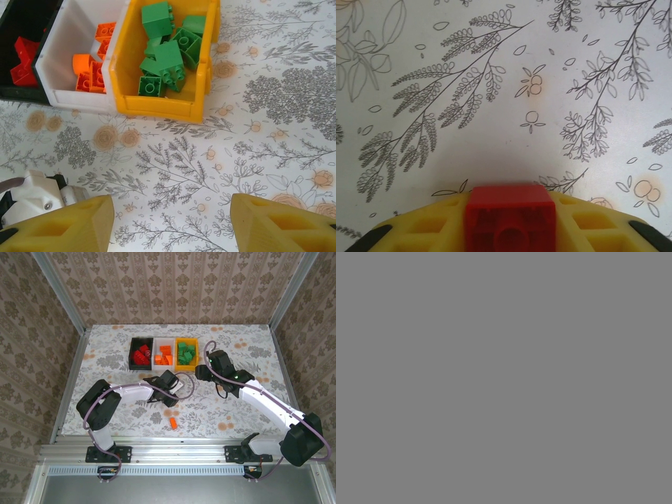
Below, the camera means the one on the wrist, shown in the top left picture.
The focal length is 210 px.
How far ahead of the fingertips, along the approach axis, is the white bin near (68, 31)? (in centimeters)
29.0 cm
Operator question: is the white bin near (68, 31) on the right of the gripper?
nope
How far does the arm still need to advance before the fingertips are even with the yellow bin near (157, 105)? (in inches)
7.2 in
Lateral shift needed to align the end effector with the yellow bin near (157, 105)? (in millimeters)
left by 15 mm
